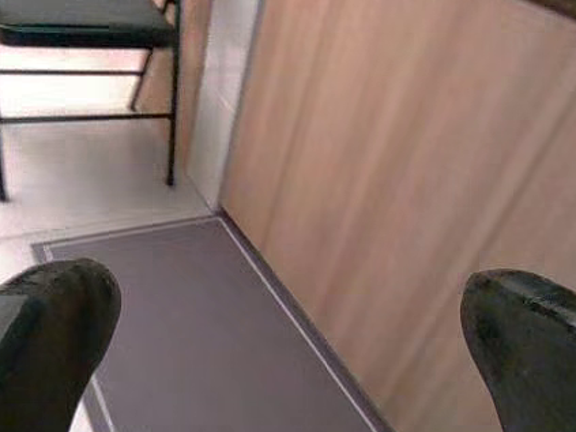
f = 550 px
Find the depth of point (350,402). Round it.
1.02 meters.
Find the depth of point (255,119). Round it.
1.20 meters.
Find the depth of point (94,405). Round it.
0.90 meters.
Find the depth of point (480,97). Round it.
0.74 meters.
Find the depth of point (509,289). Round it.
0.09 meters.
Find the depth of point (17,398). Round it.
0.06 meters.
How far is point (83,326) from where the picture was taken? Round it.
0.09 meters.
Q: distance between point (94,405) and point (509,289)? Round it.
0.94 meters.
